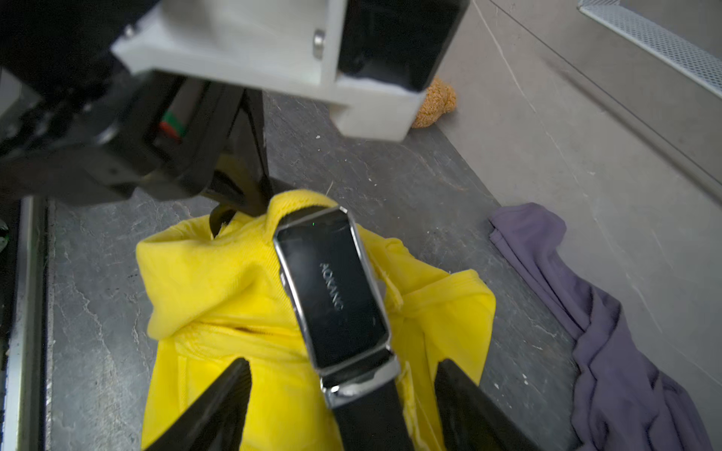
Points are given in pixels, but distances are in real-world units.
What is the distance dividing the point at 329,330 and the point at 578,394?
45.6cm

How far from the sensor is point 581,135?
42.1cm

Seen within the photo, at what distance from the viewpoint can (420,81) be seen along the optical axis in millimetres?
70

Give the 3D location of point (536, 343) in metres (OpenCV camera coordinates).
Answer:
(0.289, 0.169, 0.387)

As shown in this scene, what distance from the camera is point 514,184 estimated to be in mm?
522

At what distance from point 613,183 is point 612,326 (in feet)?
0.687

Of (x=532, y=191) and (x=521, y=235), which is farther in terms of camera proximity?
(x=532, y=191)

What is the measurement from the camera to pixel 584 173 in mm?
428

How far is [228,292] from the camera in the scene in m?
0.131

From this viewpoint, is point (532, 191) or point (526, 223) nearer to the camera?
point (526, 223)

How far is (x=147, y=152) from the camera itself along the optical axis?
0.223ft

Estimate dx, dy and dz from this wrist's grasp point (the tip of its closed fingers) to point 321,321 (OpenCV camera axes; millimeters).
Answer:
(-12, -13, 10)

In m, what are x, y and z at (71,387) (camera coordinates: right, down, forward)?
(-0.251, 0.137, 0.229)

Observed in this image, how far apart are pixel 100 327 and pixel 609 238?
2.318 ft

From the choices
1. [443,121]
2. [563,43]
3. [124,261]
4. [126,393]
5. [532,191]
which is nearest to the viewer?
[126,393]

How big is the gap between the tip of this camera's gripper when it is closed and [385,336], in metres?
0.020

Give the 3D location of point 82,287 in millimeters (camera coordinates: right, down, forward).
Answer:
(-281, 61, 267)

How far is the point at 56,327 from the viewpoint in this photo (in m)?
0.246

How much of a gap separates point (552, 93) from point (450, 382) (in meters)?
0.549

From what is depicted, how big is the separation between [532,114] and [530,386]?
0.431 m

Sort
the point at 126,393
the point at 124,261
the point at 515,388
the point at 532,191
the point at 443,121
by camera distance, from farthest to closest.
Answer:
the point at 443,121 → the point at 532,191 → the point at 515,388 → the point at 124,261 → the point at 126,393

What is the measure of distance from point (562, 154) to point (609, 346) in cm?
29.6

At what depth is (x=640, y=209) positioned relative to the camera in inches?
15.07

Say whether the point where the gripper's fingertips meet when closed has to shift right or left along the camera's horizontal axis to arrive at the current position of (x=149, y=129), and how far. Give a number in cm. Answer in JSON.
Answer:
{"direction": "left", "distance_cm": 5.4}

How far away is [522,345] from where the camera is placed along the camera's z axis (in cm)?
37.9

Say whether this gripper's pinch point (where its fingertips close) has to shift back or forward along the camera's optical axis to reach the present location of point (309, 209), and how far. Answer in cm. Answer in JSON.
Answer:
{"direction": "forward", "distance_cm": 1.8}

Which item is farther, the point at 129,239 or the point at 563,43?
the point at 563,43
